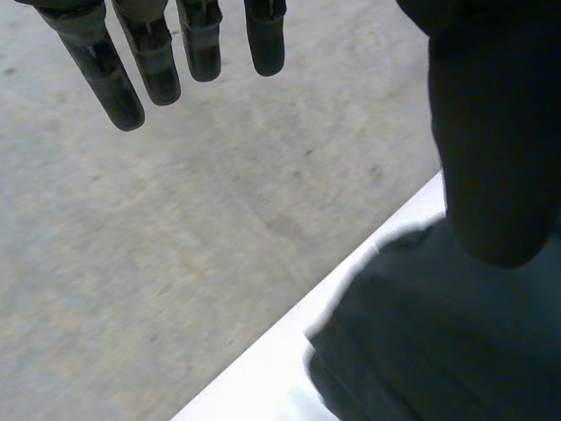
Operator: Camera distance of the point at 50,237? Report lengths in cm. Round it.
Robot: Approximately 49 cm.
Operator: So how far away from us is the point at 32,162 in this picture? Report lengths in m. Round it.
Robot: Somewhere near 0.49 m.
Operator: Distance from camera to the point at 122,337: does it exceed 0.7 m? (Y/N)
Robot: N
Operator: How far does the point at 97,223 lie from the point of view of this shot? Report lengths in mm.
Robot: Depth: 509 mm.
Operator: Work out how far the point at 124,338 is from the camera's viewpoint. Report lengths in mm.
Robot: Maybe 512 mm.
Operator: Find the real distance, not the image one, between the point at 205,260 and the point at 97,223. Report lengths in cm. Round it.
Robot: Estimated: 15 cm.
